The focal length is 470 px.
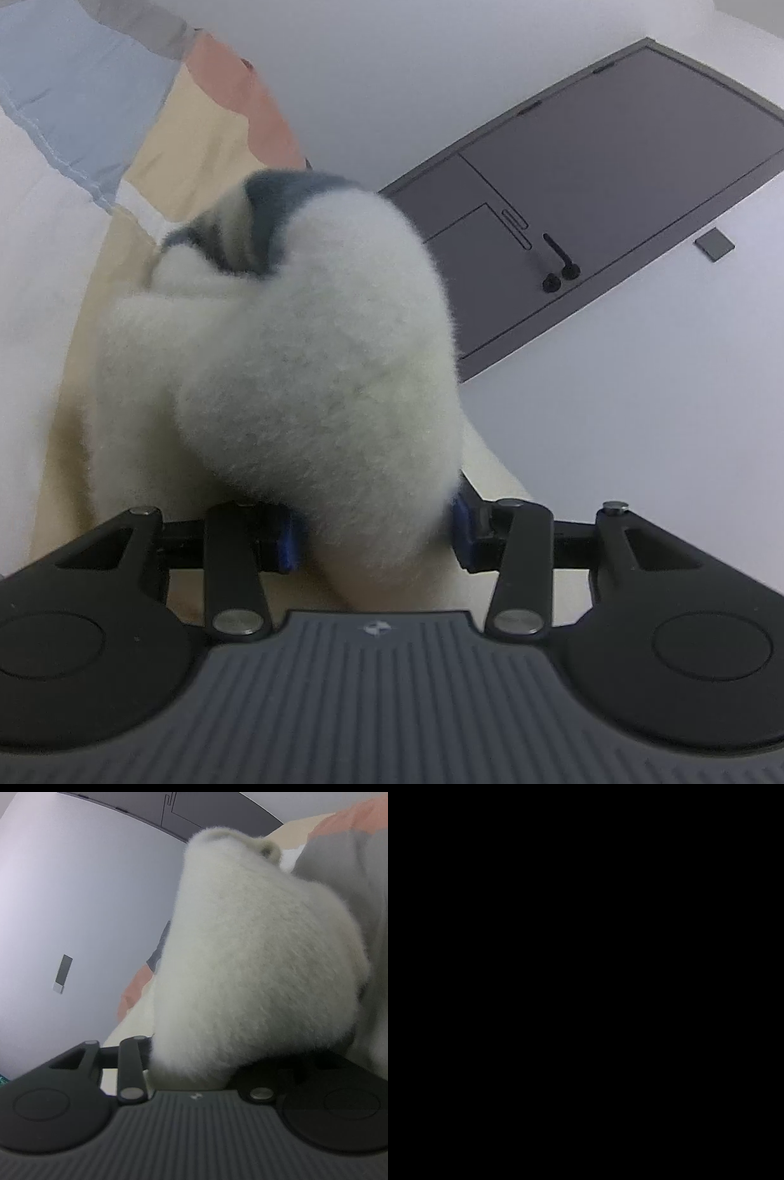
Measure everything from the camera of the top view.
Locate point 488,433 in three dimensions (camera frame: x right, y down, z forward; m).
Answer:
(0.228, 0.098, 1.113)

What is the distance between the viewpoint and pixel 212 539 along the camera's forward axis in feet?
0.28

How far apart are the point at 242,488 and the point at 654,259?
1234 millimetres

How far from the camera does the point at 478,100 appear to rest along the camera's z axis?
1.49 meters

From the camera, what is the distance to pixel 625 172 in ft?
3.88

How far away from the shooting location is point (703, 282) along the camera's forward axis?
3.143ft

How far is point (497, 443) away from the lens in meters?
1.09

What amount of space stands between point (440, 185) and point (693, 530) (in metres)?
1.31

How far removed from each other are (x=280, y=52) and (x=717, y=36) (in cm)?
180.2

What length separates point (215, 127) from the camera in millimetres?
296

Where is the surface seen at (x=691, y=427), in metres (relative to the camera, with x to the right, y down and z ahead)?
(0.641, 0.082, 0.869)

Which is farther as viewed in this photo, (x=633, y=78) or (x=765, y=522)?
(x=633, y=78)

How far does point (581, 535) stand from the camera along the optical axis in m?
0.10

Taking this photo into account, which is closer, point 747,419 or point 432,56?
point 747,419

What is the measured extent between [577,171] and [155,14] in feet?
4.25

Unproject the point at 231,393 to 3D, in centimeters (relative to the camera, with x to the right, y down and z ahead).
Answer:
(-3.2, 0.0, 9.2)

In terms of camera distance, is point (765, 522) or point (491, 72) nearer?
point (765, 522)

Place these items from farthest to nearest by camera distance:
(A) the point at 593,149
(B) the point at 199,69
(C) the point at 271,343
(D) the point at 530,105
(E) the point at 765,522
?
1. (D) the point at 530,105
2. (A) the point at 593,149
3. (E) the point at 765,522
4. (B) the point at 199,69
5. (C) the point at 271,343

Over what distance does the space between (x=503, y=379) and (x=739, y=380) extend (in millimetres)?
581

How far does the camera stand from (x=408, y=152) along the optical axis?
1600 mm

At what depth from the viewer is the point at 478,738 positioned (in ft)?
0.14

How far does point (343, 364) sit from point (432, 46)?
1.66 meters

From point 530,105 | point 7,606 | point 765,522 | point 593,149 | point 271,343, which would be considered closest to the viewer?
point 7,606
